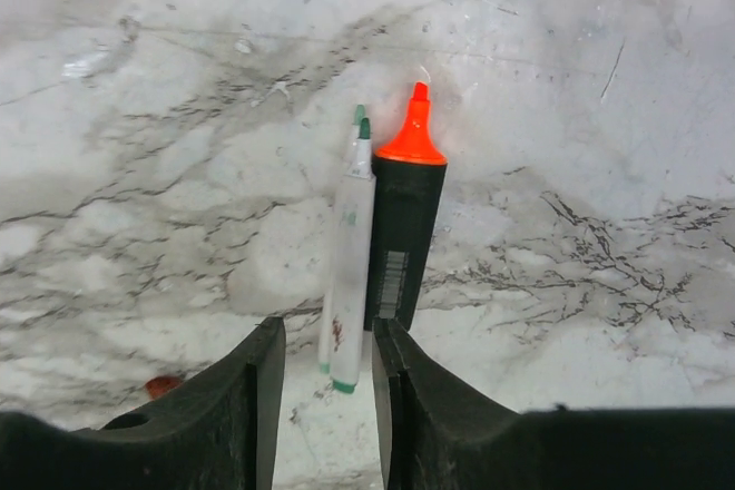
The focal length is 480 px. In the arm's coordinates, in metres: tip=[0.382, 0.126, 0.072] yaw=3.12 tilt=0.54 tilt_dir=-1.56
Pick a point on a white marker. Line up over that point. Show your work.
White marker: pixel (350, 253)
Going straight down, the gripper lands at: (335, 276)
Error right in the image ~ 0.006 m
Error up in the image ~ 0.009 m
Image right, in the arm's axes = (cos(yaw), sin(yaw)) = (cos(3.12), sin(3.12)) = (-1.000, 0.022)
Image up, in the arm's axes = (-sin(yaw), cos(yaw)) = (-0.022, -1.000)
Move = error right * image right + error up * image up = 0.006 * (-1.000, 0.022) + 0.009 * (-0.022, -1.000) = (-0.006, -0.009) m
Goal = tip + move = (0.382, 0.126) + (-0.006, -0.009) = (0.376, 0.117) m
Distance to move = sqrt((-0.006)**2 + (-0.009)**2) = 0.011 m
Lined up before moving (within 0.02 m)? 0.011 < 0.02, so yes
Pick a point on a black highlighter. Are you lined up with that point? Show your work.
Black highlighter: pixel (405, 236)
Going straight down, the gripper lands at: (335, 276)
Error right in the image ~ 0.027 m
Error up in the image ~ 0.017 m
Image right, in the arm's axes = (cos(yaw), sin(yaw)) = (cos(3.12), sin(3.12)) = (-1.000, 0.022)
Image up, in the arm's axes = (-sin(yaw), cos(yaw)) = (-0.022, -1.000)
Move = error right * image right + error up * image up = 0.027 * (-1.000, 0.022) + 0.017 * (-0.022, -1.000) = (-0.027, -0.016) m
Goal = tip + move = (0.382, 0.126) + (-0.027, -0.016) = (0.355, 0.110) m
Distance to move = sqrt((-0.027)**2 + (-0.016)**2) = 0.031 m
Lined up (within 0.02 m)? 0.031 >= 0.02, so no
